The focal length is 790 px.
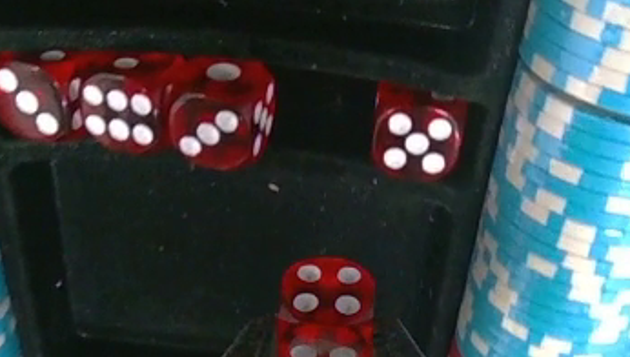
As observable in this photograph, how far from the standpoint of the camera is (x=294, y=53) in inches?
6.11

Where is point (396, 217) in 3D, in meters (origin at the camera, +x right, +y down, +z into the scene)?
(0.019, 0.009, 0.187)

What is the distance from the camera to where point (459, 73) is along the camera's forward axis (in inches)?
5.85

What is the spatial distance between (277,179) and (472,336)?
0.056 m

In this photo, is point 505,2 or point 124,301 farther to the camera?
point 124,301

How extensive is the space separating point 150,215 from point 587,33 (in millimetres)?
112

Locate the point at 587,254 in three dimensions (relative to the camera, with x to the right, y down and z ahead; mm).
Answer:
(49, 14, 140)

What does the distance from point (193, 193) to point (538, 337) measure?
8.5 cm

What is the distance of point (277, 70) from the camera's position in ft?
0.540

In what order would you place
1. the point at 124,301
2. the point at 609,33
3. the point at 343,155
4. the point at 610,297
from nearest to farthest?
the point at 609,33 < the point at 610,297 < the point at 343,155 < the point at 124,301

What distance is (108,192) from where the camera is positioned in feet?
0.620

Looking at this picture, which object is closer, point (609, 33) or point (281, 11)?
point (609, 33)

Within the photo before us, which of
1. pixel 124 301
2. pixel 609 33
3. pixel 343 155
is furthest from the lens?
pixel 124 301

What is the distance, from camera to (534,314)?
15.0 cm

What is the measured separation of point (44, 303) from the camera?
193mm

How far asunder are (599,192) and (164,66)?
0.084m

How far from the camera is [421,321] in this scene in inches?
7.62

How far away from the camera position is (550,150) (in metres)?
0.135

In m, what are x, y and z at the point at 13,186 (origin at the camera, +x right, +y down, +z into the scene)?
(-0.064, 0.002, 0.170)

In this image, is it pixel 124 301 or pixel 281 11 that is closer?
pixel 281 11

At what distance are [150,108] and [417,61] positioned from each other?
2.03 inches

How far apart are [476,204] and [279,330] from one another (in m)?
0.047

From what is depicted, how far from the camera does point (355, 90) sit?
0.164 meters
